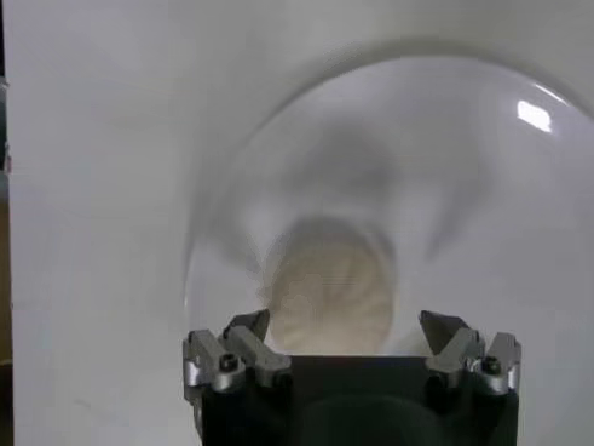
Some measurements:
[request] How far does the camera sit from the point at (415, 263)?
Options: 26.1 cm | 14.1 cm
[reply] 26.1 cm
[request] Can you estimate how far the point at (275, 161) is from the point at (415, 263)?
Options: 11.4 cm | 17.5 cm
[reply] 11.4 cm
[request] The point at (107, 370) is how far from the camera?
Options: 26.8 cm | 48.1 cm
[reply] 26.8 cm
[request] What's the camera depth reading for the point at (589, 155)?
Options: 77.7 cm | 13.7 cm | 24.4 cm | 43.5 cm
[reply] 24.4 cm
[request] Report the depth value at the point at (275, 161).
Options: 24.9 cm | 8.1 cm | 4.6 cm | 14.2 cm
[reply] 24.9 cm
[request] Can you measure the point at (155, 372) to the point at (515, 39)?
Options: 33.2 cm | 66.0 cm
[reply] 33.2 cm
